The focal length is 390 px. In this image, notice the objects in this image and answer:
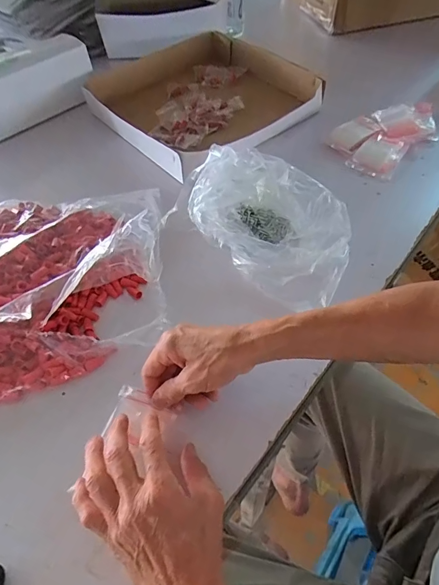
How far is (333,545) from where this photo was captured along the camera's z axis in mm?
785

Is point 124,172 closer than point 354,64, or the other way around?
point 124,172

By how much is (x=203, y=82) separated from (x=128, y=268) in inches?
23.36

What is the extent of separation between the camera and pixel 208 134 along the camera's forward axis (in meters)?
0.75

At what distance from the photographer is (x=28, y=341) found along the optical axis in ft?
1.47

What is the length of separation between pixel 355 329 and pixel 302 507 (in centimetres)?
63.4

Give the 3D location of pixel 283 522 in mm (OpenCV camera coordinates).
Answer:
(158, 564, 944)

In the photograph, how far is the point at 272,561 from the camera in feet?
1.55

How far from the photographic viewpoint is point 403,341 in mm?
357

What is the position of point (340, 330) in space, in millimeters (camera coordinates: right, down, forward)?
(112, 35, 358)

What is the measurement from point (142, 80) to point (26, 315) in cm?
72.3

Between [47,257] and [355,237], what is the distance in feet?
1.61

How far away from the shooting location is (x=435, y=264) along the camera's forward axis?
1.08m

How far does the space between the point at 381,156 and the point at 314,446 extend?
1.731 feet

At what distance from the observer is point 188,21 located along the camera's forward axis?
0.88m

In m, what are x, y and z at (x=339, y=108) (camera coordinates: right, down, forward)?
(0.370, -0.567, 1.186)

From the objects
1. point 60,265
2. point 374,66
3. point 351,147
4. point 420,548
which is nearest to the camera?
point 420,548

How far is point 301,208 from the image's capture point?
556 mm

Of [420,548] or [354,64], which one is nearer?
[420,548]

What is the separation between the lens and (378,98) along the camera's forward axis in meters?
1.13

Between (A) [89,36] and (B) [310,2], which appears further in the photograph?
(B) [310,2]

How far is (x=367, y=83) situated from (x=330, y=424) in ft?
3.12

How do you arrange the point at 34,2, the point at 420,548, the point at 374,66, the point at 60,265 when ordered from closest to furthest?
the point at 420,548 < the point at 60,265 < the point at 34,2 < the point at 374,66
